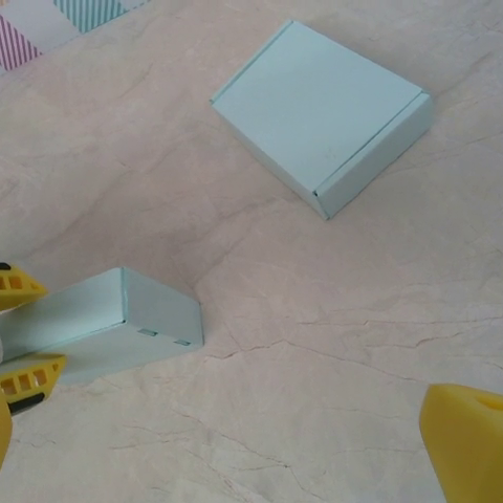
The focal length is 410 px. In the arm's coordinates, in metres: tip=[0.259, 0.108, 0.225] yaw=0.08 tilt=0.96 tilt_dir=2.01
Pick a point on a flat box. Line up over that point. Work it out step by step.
Flat box: pixel (325, 113)
Going straight down, the gripper lands at: (362, 423)
Gap right in the image ≈ 0.013 m (as if seen from straight overhead; perspective puts the point's pixel left of the landing spot)
Gap up in the image ≈ 0.216 m
Image right, in the arm's axes = (cos(yaw), sin(yaw)) = (cos(0.08), sin(0.08)) = (0.997, 0.080)
Image up, in the arm's axes = (-sin(yaw), cos(yaw)) = (-0.080, 0.997)
Move = gap right × image right + gap up × image up = 0.013 × (0.997, 0.080) + 0.216 × (-0.080, 0.997) = (-0.004, 0.216) m
Goal = tip + move = (0.259, 0.108) + (-0.004, 0.216) = (0.255, 0.324) m
Length of the move = √((-0.004)² + 0.216²) = 0.216 m
Lined up before moving (within 0.02 m)? 0.216 ≥ 0.02, so no
